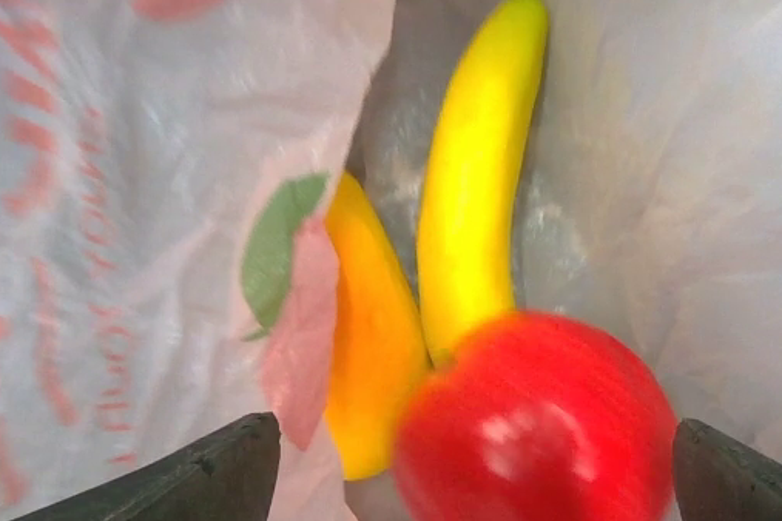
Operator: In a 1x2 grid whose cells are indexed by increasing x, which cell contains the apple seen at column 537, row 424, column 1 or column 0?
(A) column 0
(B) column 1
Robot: (B)
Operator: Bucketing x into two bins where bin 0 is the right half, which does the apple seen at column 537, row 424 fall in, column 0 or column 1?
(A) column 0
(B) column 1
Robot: (A)
